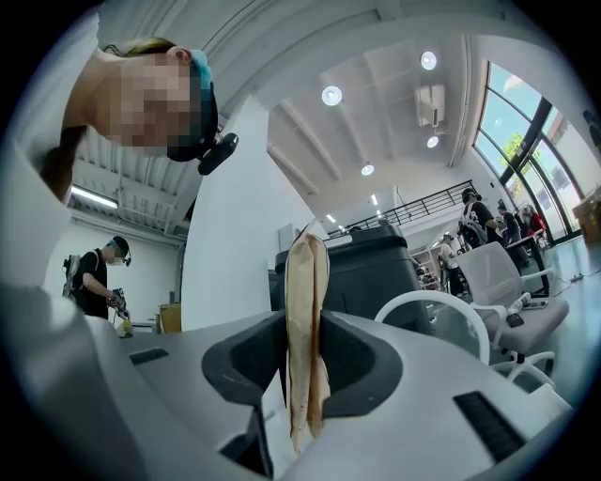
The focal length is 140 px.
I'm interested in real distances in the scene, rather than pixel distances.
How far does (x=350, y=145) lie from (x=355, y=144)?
6.64 inches

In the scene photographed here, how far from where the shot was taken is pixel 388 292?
38.1 cm

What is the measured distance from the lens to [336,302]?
1.376 ft

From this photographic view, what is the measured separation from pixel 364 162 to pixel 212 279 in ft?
20.20

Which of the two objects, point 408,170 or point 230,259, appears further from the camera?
point 408,170

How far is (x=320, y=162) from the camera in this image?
493.7 cm

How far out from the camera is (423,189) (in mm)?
4148

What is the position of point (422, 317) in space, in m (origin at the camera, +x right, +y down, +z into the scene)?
(0.368, 0.233, 0.329)

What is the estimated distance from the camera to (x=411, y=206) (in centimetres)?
443.8

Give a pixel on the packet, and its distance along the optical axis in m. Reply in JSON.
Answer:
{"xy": [305, 310], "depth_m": 0.082}

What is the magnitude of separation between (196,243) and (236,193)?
9.22 inches

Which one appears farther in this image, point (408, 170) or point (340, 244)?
point (408, 170)

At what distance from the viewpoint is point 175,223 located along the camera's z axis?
7.610 feet

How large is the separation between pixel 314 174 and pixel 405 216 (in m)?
3.89

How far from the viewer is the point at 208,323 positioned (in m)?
0.28

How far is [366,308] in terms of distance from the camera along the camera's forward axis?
0.38 metres

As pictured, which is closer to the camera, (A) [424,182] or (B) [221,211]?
(B) [221,211]

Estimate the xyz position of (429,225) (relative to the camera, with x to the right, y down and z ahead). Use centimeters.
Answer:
(441.0, -54.1, 394.6)
